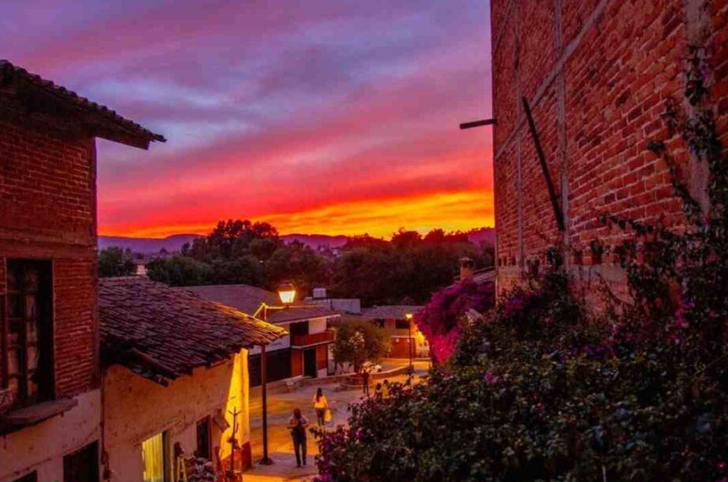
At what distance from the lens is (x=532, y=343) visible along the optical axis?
631 cm

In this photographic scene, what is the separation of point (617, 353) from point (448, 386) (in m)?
1.28

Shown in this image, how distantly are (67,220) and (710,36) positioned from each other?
8.38 meters

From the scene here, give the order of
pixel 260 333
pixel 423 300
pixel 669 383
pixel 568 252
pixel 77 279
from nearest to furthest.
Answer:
pixel 669 383, pixel 568 252, pixel 77 279, pixel 260 333, pixel 423 300

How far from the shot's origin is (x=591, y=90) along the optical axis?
5.90 metres

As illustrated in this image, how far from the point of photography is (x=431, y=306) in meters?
13.7

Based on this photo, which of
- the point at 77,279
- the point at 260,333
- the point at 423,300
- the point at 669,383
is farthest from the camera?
the point at 423,300

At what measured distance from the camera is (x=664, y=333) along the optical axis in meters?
4.00

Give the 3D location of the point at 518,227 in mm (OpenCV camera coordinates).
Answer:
(2711, -233, 10311)

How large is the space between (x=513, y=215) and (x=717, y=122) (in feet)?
24.4

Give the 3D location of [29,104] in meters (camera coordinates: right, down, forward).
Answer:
(-4.48, -1.83, 7.80)

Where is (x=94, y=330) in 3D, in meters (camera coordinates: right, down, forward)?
(-4.28, 1.42, 9.19)

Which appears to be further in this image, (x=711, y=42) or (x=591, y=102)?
(x=591, y=102)

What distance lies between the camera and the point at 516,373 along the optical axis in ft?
14.5

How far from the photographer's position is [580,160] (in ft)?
20.9

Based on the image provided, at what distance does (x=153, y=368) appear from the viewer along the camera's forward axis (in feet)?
29.3

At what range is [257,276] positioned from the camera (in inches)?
2586

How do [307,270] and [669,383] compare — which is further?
[307,270]

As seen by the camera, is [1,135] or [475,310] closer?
[1,135]

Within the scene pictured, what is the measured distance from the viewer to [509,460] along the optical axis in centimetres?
328

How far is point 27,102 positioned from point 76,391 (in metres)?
4.18

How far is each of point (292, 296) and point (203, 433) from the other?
559 centimetres

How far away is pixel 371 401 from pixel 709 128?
3163 mm
